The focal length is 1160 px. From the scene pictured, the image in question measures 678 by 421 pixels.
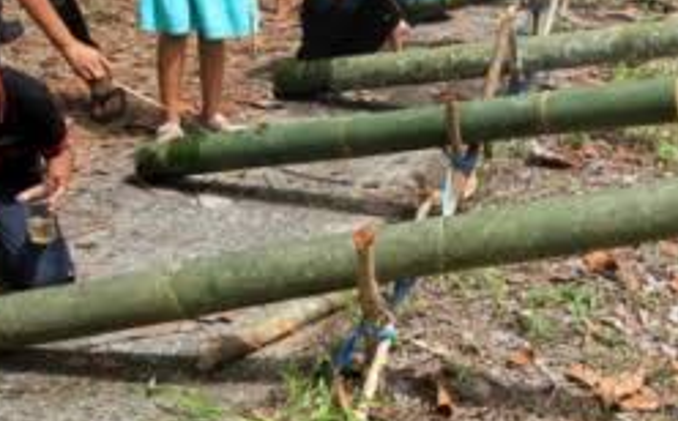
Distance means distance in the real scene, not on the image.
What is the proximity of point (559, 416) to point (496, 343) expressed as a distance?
44cm

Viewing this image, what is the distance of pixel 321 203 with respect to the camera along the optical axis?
5.19 m

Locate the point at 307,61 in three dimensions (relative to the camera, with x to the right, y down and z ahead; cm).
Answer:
(-16, -79, 634)

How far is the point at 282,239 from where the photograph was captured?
4.82 meters

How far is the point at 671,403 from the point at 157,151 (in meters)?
2.49

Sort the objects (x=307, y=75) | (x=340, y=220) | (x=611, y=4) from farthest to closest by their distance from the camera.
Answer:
(x=611, y=4), (x=307, y=75), (x=340, y=220)

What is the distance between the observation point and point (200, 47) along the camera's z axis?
5505 millimetres

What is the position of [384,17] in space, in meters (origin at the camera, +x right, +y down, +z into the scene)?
(0.26, -1.06, 6.53)

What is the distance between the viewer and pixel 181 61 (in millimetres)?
5528

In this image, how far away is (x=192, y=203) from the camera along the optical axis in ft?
16.9

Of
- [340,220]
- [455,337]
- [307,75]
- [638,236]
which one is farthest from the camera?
[307,75]

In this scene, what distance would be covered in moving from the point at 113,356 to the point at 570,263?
1.78 metres

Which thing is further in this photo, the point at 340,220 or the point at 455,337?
the point at 340,220

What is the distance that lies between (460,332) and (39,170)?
5.08 feet

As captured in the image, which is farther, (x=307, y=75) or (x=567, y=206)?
(x=307, y=75)

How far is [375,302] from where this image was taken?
11.4 ft

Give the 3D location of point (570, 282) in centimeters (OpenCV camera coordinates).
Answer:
(88, 28, 440)

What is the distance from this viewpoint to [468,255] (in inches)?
137

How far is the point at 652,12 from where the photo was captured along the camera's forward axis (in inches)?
321

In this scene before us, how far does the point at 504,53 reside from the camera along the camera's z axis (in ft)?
18.4

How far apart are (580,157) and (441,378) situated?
212 centimetres

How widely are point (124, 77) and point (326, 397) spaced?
3787 mm
